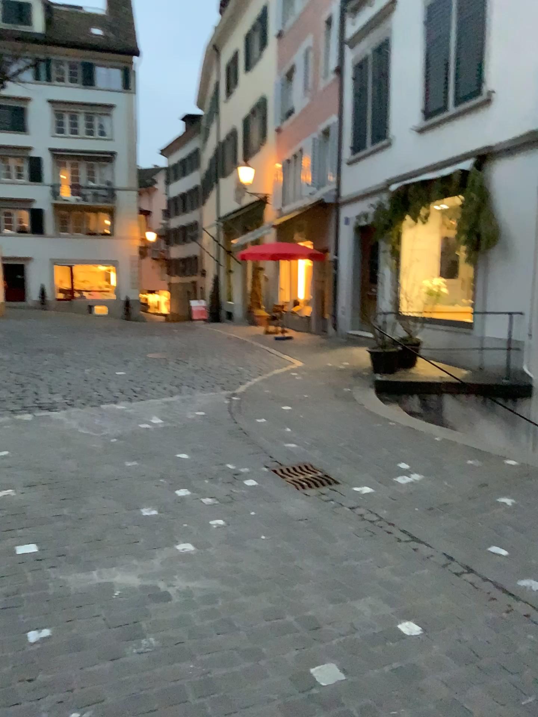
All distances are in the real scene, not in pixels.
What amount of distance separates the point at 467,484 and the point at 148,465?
2.31 metres

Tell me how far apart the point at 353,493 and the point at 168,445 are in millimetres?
1715

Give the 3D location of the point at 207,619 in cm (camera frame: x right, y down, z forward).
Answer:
(-25, 110, 243)

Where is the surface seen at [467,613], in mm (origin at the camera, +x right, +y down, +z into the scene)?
(855, 1124, 2535)

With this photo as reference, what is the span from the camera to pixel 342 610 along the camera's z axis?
2.53 meters

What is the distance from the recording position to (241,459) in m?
4.69

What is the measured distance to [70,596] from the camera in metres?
2.57

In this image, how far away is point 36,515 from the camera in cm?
346

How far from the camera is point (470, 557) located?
3.06 metres

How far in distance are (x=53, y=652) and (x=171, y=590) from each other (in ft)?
1.91

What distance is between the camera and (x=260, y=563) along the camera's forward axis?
2.96 m

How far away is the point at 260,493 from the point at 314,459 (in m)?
0.82

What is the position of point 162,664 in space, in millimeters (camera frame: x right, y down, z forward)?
(-380, 1131, 2141)

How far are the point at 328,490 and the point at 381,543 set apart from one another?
2.82 ft

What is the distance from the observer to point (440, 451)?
15.6ft

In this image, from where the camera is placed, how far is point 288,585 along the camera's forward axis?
2.74 m

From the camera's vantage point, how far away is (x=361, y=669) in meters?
2.14
